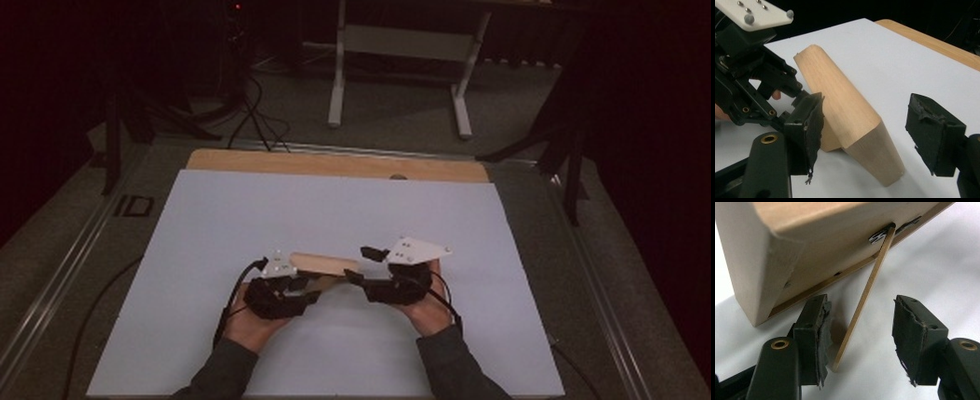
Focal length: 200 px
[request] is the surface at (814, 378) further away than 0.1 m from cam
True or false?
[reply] False
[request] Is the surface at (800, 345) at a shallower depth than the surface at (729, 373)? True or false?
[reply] True
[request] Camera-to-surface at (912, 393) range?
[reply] 0.131 m
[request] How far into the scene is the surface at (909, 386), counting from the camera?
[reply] 0.133 m
